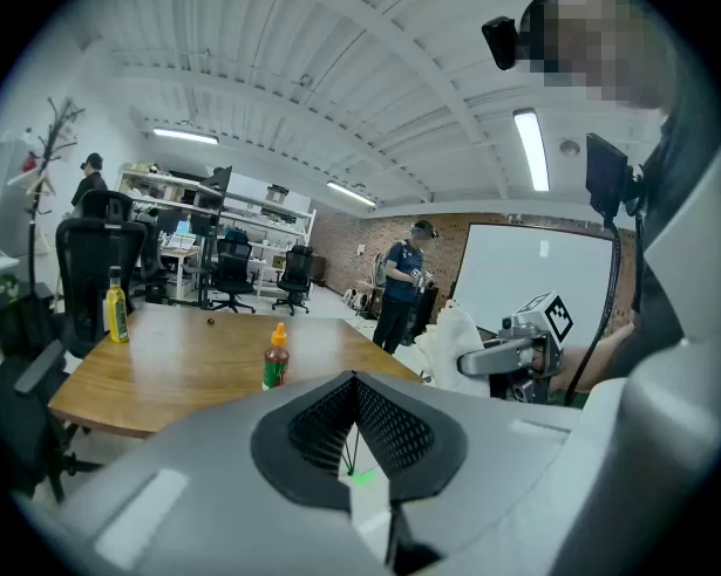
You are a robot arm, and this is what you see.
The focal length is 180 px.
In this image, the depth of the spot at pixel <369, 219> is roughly 482 cm.
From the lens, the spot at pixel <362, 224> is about 503 cm away.
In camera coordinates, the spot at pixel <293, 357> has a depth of 53 cm.
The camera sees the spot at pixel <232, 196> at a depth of 253 cm.
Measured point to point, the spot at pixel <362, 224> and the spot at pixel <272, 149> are 305 cm apart.
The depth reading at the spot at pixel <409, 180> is 292 cm.
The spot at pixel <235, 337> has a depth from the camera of 51 cm.
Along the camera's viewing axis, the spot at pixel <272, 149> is 265 cm out.
